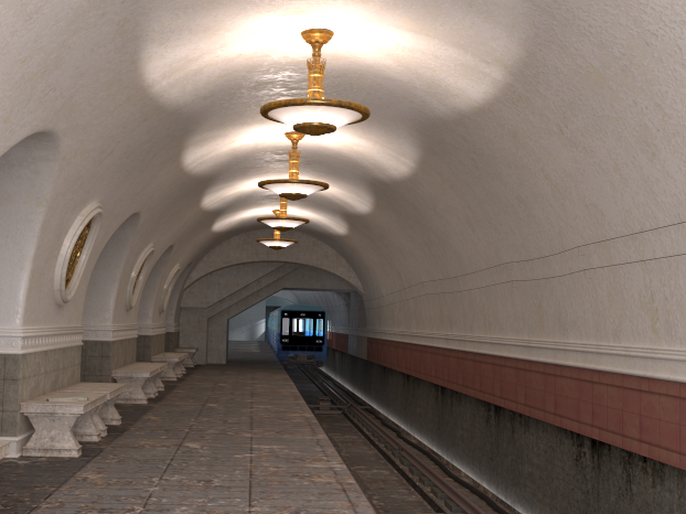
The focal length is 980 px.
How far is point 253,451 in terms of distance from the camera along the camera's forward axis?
10.1 m

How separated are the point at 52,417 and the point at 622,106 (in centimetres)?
587

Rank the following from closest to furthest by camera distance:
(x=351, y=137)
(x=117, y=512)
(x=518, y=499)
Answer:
(x=117, y=512) < (x=518, y=499) < (x=351, y=137)

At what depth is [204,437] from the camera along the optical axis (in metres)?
11.2

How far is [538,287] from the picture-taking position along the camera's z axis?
452 inches

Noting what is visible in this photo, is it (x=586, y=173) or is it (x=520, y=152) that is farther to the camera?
(x=520, y=152)

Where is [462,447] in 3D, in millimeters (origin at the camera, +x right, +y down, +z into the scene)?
(1947, 3106, 16120)

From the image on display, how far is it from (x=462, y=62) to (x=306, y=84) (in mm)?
2559

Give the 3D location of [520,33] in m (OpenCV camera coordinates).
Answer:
(1.37, -1.73, 7.63)

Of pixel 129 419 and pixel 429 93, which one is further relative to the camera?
pixel 129 419

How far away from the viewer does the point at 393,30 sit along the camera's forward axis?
867cm

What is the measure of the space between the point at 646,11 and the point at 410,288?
14.2 meters

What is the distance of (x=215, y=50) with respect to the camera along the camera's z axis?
29.3 ft

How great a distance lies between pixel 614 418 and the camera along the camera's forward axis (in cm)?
923

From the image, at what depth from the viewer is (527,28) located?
24.5 ft

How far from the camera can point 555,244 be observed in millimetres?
10466

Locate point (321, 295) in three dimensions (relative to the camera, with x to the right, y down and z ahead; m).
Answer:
(-0.97, 1.70, 43.77)

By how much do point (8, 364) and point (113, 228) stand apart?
3.88m

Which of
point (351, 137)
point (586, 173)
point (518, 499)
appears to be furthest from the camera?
point (351, 137)

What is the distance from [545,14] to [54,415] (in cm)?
575

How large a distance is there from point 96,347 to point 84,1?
31.5 ft

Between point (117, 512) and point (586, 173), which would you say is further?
point (586, 173)

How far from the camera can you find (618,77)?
7143mm
